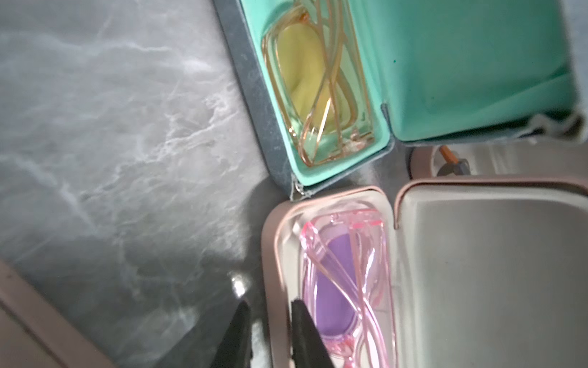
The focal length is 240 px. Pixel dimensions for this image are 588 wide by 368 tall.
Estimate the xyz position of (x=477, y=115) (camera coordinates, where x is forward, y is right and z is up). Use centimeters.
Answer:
(8.7, 6.3, 2.2)

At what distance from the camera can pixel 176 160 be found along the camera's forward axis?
0.292 feet

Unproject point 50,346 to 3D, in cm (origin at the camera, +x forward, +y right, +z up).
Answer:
(6.9, -7.2, -4.5)

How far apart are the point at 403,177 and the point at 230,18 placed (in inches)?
4.92

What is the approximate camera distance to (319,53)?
0.361 ft

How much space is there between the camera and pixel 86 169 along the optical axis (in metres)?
0.075

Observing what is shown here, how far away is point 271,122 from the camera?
9.5cm

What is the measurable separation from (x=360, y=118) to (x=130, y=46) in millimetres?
96

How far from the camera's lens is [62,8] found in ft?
0.234

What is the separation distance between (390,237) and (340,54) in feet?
0.280

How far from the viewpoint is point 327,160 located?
10.6cm

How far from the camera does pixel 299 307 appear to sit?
0.292 feet

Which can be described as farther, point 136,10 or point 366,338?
point 366,338

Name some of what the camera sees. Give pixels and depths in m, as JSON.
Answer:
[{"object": "teal-lined case", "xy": [464, 51], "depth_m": 0.086}]

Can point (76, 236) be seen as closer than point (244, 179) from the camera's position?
Yes

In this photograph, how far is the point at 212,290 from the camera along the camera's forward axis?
96mm

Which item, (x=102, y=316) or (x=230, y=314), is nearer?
(x=102, y=316)

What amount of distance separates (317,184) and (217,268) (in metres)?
0.052
